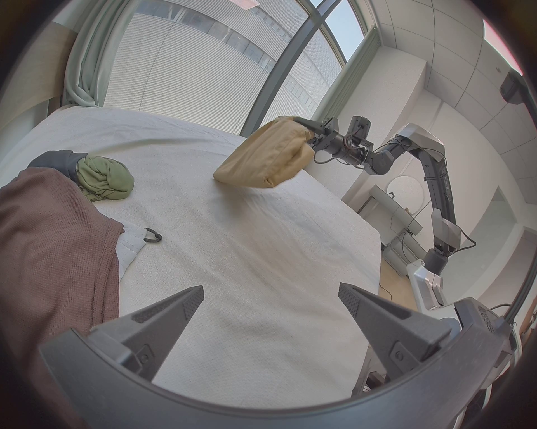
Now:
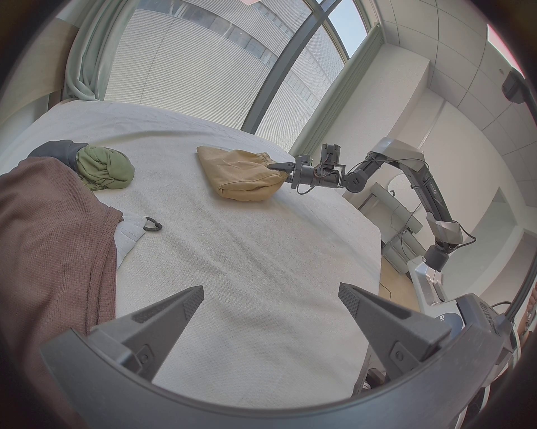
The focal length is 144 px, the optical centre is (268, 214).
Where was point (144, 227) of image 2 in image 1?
[145, 238]
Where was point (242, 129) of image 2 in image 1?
[241, 134]
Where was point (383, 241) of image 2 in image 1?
[383, 244]
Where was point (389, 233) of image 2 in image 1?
[389, 236]
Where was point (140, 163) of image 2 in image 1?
[139, 172]
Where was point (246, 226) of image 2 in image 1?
[244, 234]
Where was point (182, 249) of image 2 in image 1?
[182, 260]
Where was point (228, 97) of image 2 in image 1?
[226, 102]
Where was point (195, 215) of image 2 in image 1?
[194, 225]
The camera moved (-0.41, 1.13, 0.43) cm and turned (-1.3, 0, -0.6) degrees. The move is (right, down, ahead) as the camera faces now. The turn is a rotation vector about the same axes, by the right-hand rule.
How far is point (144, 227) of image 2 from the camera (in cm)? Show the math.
In image 1: (145, 238)
Lens distortion: too large to triangulate
Estimated depth ≈ 16.6 cm
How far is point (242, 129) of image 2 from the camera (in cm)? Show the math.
In image 1: (241, 134)
Lens distortion: too large to triangulate
Estimated depth ≈ 137.9 cm
